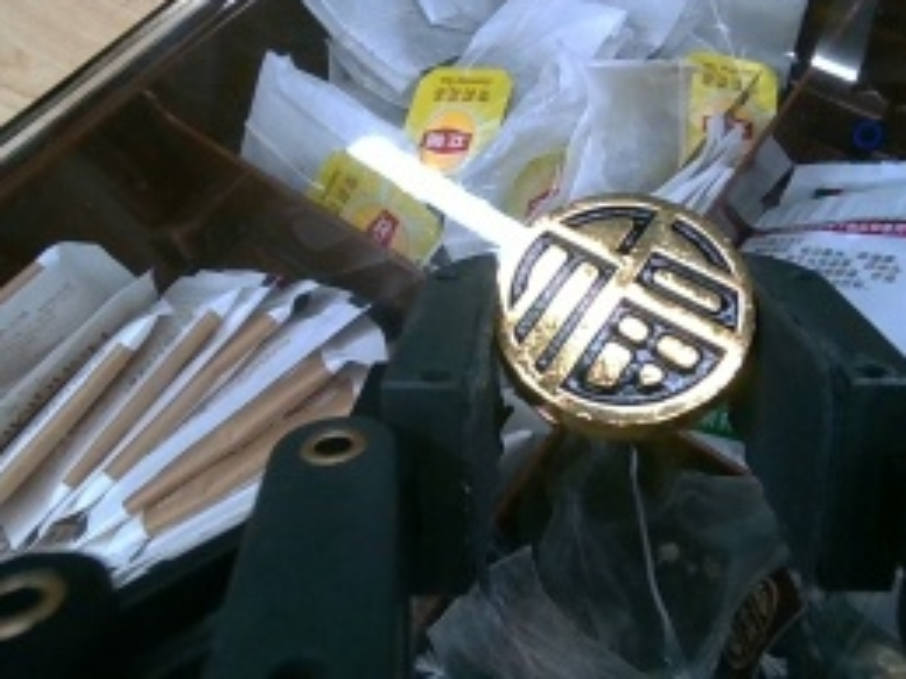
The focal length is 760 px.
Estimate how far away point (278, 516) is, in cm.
5.9
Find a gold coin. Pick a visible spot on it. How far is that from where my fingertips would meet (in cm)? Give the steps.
Where the fingertips would meet: pixel (611, 303), depth ≈ 11.2 cm
Gold coin: pixel (620, 285), depth ≈ 9.1 cm
Forward = object depth - fingertip depth = 9.1 - 11.2 = -2.1 cm
Right of the fingertips ≈ -0.1 cm
Down from the fingertips ≈ -0.3 cm
Straight-line distance = sqrt(forward^2 + right^2 + down^2) = sqrt((-2.1)^2 + (-0.1)^2 + (-0.3)^2) = 2.1 cm
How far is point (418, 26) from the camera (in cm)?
20.0
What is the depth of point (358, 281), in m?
0.16
